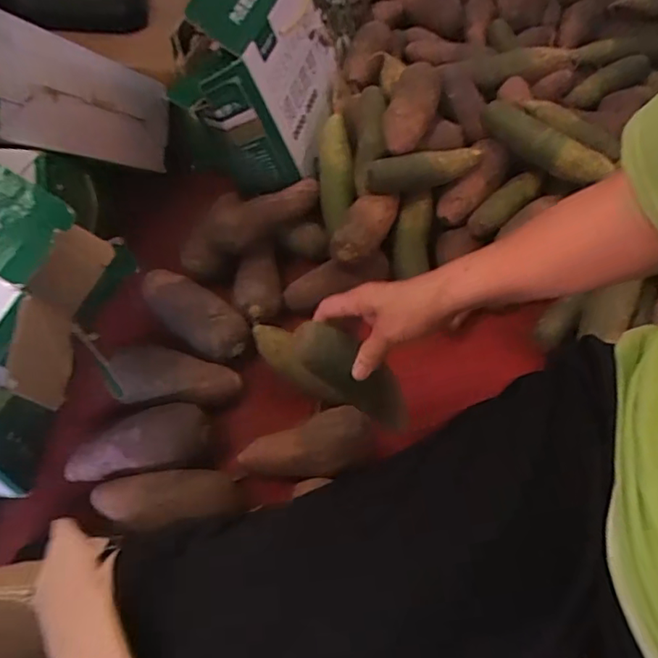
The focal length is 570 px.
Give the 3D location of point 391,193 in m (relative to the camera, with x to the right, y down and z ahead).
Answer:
(0.091, -0.197, 0.830)

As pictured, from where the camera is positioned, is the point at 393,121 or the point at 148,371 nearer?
the point at 148,371

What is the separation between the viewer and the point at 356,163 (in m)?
0.855

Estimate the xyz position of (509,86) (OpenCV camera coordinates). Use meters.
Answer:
(0.291, -0.390, 0.920)

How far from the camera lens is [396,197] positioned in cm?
83.1

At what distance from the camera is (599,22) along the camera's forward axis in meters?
1.295

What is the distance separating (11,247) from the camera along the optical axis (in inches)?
20.63

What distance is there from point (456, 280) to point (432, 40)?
88.3 centimetres

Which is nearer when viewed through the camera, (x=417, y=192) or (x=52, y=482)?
(x=52, y=482)

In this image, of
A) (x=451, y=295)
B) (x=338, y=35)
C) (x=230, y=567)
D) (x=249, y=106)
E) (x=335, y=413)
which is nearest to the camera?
(x=230, y=567)

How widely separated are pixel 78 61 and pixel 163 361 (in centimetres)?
41.5

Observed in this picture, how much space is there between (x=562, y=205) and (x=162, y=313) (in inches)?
22.39

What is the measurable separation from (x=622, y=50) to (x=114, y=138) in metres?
1.016

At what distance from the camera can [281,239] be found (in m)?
0.887

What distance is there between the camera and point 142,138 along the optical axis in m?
0.916

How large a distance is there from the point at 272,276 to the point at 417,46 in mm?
613

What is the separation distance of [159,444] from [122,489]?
62 mm

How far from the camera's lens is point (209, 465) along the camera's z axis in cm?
68.8

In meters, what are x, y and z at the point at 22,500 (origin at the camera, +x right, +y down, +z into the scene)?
(-0.381, 0.213, 0.711)

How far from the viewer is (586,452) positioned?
342mm

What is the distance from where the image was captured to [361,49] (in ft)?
3.291

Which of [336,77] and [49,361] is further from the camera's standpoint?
[336,77]

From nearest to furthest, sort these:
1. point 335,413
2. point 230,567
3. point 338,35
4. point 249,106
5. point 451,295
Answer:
point 230,567 < point 451,295 < point 335,413 < point 249,106 < point 338,35
